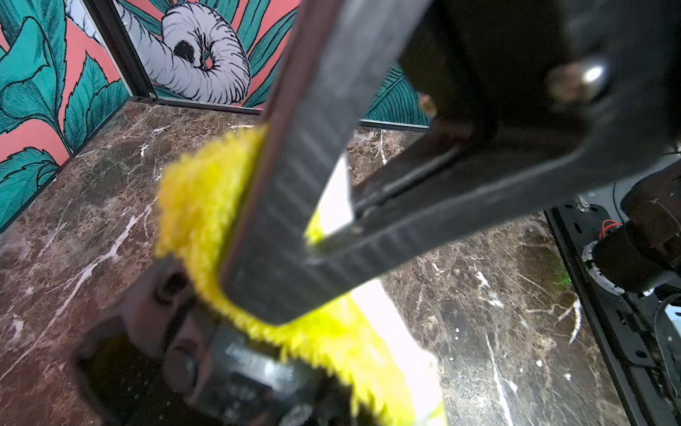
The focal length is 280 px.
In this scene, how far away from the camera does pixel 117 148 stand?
1.455 ft

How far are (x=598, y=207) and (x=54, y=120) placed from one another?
833mm

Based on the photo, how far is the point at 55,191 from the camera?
0.389 metres

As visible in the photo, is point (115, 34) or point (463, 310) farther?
point (115, 34)

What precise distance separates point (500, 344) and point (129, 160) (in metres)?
0.557

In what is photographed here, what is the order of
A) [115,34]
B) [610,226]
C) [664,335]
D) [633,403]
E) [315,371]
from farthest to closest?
[115,34], [610,226], [664,335], [633,403], [315,371]

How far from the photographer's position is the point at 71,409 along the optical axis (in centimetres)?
25.1

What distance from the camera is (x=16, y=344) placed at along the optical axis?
27.9 cm

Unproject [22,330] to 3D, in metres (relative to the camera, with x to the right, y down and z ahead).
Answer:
(-0.329, 0.114, 0.286)

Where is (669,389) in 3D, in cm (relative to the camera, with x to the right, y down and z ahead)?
(32.6, 16.3, 28.1)

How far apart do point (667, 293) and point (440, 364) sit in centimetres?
27.5

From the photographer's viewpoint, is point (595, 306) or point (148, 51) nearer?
point (595, 306)

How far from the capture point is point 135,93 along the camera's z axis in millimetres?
566

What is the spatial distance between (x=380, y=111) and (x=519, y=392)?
46.3cm

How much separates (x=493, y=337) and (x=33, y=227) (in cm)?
57.5

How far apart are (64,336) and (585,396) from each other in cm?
52.5

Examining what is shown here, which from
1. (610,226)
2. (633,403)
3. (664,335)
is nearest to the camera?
(633,403)

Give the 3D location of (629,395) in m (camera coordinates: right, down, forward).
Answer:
(0.283, 0.167, 0.277)

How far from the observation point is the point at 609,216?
1.298 ft

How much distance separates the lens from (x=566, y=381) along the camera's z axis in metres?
0.281

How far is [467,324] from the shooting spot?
0.309 metres

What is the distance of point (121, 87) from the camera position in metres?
0.539

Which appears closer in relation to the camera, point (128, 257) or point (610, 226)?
point (128, 257)
